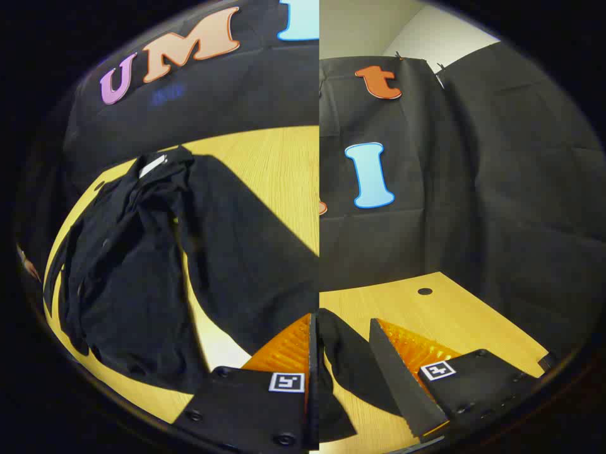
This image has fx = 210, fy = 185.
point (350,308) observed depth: 62 centimetres.
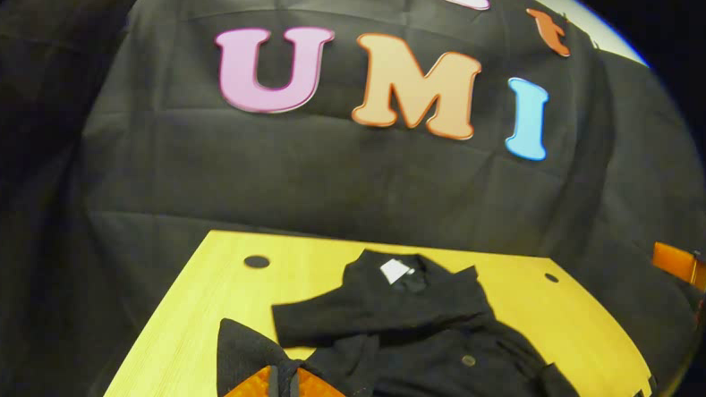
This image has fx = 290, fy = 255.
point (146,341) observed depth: 22 centimetres.
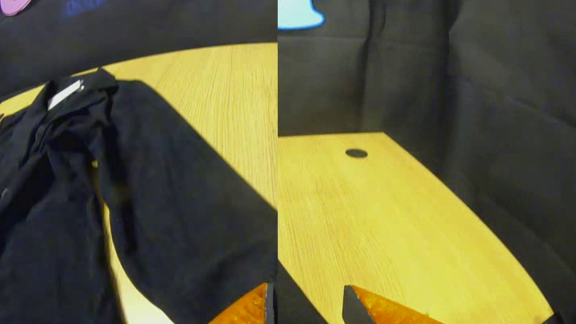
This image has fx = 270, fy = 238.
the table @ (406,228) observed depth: 36 centimetres.
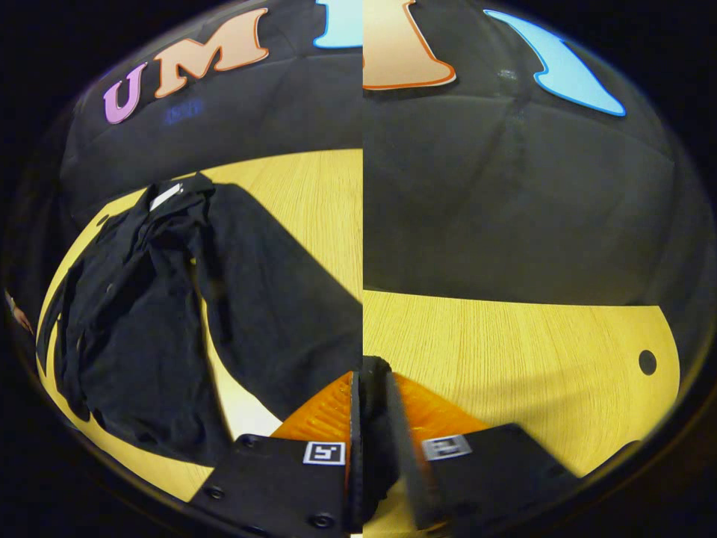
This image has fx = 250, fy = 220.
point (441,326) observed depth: 25 centimetres.
